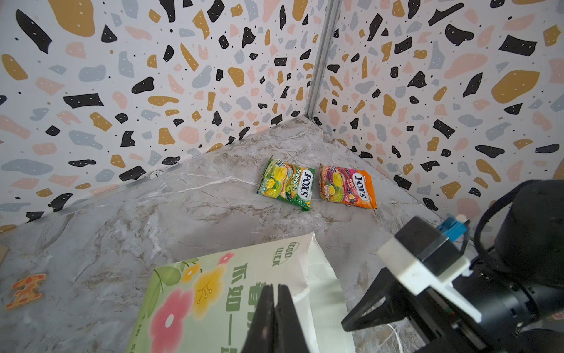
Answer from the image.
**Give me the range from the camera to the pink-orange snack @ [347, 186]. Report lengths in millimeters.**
That's 549 millimeters.

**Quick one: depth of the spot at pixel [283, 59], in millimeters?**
Estimated at 626 millimeters.

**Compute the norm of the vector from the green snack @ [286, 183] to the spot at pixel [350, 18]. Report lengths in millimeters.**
~517 millimeters

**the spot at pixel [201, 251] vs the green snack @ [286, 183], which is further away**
The green snack @ [286, 183] is deeper.

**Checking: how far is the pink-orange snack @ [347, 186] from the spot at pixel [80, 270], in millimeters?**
Around 618 millimeters.

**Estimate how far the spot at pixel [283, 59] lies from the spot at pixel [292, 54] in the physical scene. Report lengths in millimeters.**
The distance is about 36 millimeters.

